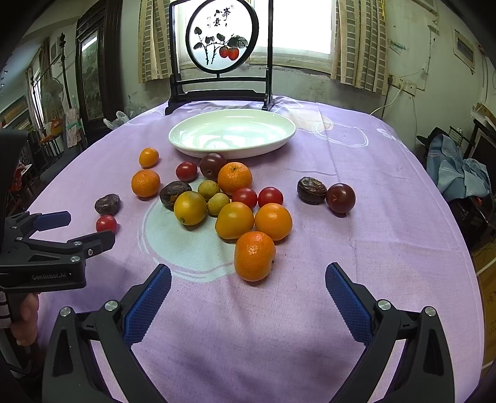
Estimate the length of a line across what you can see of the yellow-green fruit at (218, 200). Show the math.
Real size ≈ 2.8 cm
Edges: (208, 212), (225, 194)
Apparent size = √((225 - 208)² + (212 - 194)²) = 25 px
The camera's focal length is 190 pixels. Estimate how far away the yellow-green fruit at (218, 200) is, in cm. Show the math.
Depth = focal length × real size / apparent size = 190 × 2.8 / 25 = 21.3 cm
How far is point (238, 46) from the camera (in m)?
0.402
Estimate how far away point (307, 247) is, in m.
0.192
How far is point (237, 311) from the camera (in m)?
0.146
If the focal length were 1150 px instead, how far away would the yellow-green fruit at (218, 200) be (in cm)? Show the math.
Depth = focal length × real size / apparent size = 1150 × 2.8 / 25 = 128.8 cm
